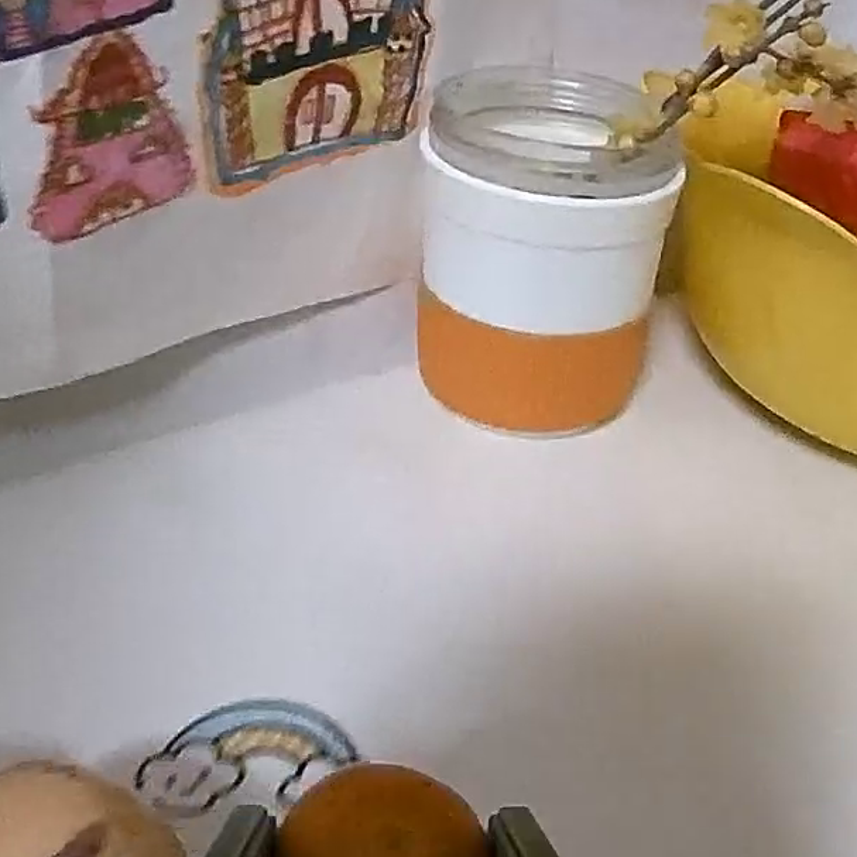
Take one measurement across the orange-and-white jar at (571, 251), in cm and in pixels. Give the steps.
Actual size ≈ 7.4 cm
Edges: (423, 249), (659, 253)
Size in pixels = √((659 − 423)² + (253 − 249)²) = 236 px
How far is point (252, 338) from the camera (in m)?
0.351
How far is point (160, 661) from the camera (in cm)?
27.2
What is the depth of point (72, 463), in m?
0.330
